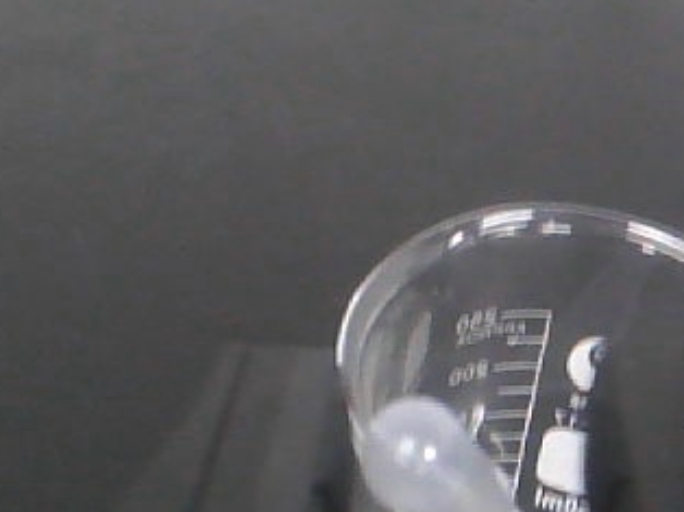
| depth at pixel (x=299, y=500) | 9cm |
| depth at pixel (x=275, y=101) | 38cm |
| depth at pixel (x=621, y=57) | 41cm |
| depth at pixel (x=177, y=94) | 38cm |
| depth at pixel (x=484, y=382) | 21cm |
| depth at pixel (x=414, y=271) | 18cm |
